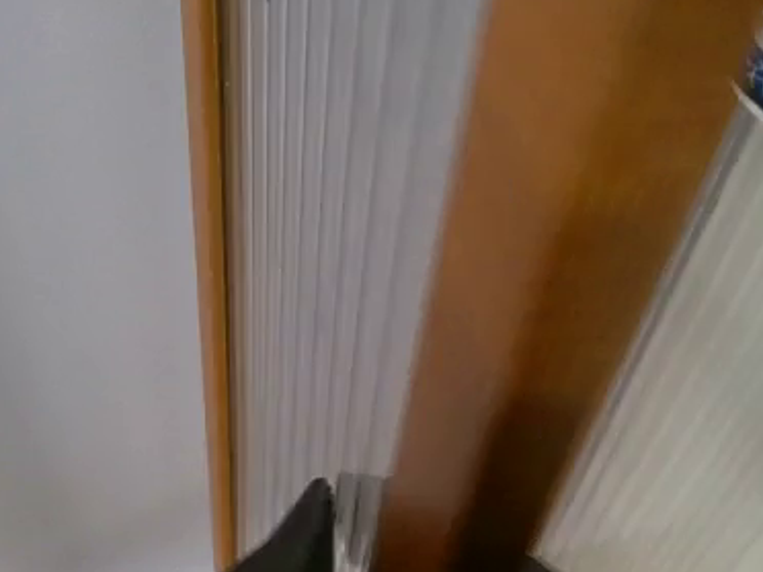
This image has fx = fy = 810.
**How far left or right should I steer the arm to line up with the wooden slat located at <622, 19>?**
0.017 m right.

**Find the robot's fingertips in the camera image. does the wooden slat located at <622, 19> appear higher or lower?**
Higher.

